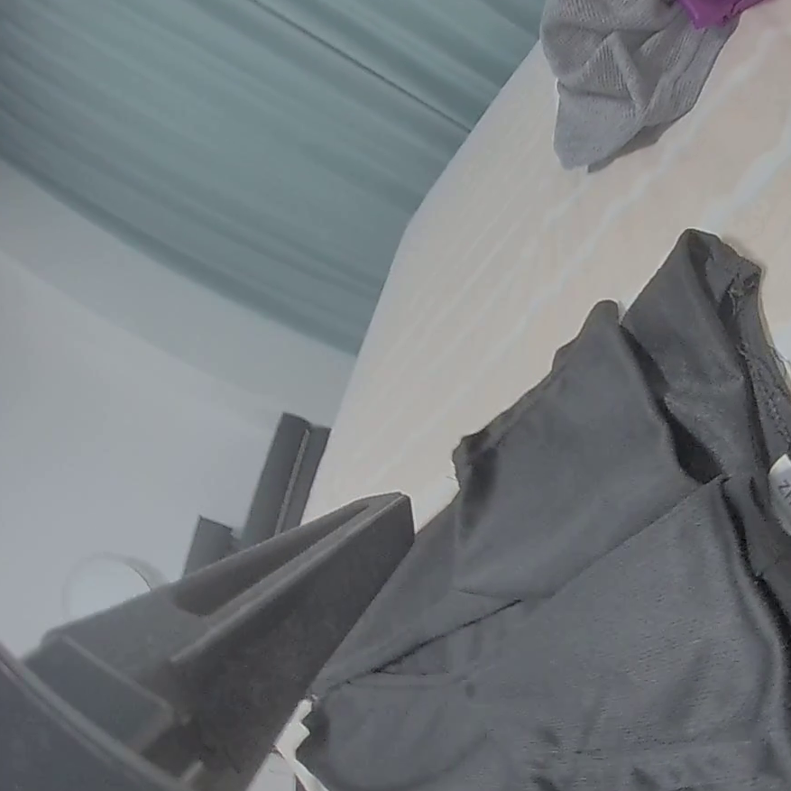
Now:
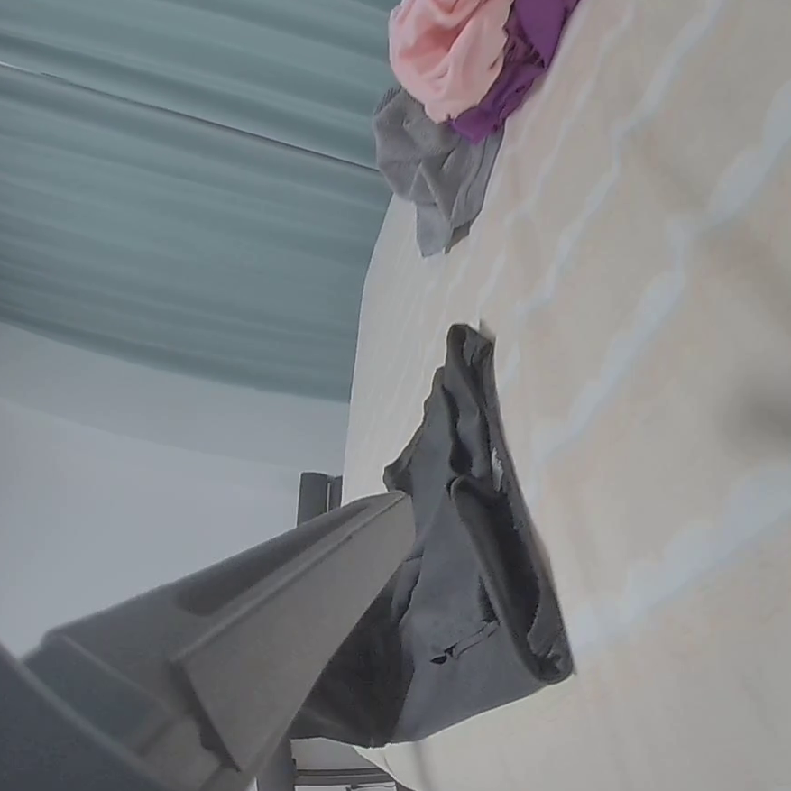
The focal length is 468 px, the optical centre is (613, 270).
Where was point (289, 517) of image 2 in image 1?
[258, 458]
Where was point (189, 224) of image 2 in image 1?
[238, 124]
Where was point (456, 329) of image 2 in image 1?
[693, 238]
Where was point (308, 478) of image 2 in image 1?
[287, 420]
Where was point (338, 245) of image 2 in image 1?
[386, 186]
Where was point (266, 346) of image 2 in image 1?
[282, 272]
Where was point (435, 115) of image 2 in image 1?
out of view
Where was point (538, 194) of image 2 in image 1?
out of view
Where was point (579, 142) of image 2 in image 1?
out of view
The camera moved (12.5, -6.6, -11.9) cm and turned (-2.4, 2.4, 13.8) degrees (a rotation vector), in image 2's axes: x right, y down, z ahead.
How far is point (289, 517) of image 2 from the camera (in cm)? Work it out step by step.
In image 1: (258, 458)
Lens distortion: too large to triangulate
Estimated depth ~ 207.1 cm
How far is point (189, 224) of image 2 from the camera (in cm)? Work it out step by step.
In image 1: (238, 124)
Lens distortion: too large to triangulate
Estimated depth ~ 154.0 cm
